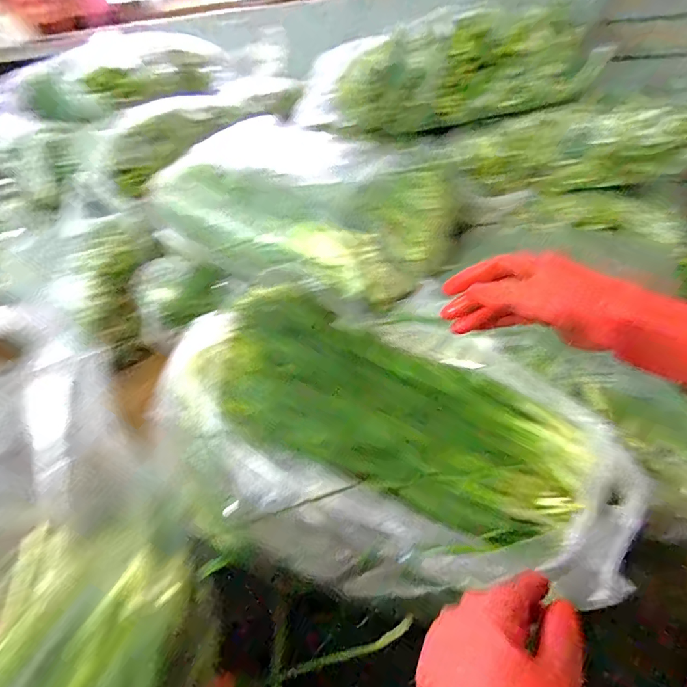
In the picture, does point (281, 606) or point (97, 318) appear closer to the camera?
point (281, 606)

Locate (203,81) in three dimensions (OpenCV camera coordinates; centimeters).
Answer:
(-47.6, -88.7, 144.7)

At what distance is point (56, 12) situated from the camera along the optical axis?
2.064m

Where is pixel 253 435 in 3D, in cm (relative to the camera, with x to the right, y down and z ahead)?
(-12.0, 12.2, 56.6)

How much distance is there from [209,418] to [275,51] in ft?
5.231

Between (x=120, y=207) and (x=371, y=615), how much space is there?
3.470ft

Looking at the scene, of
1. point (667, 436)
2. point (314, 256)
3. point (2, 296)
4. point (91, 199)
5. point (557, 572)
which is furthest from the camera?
point (2, 296)

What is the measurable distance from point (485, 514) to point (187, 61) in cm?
165.1

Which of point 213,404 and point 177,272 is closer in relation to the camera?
point 213,404

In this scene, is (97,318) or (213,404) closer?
(213,404)

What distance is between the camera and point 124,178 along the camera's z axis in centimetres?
106.9

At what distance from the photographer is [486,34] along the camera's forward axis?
34.93 inches

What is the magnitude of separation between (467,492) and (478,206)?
77.2 cm

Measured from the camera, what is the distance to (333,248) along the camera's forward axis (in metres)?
0.754

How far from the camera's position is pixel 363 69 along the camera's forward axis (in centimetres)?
95.1

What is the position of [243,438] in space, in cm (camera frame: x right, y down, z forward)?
(-13.3, 12.5, 56.4)

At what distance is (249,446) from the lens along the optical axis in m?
0.558

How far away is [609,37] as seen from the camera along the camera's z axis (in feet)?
2.675

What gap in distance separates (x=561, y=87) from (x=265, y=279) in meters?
0.773

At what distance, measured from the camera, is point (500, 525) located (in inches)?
19.02

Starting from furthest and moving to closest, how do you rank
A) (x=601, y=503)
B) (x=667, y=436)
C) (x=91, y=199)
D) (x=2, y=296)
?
(x=2, y=296), (x=91, y=199), (x=667, y=436), (x=601, y=503)

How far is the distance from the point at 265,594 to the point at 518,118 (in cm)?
104.1

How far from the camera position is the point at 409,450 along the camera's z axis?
55.0cm
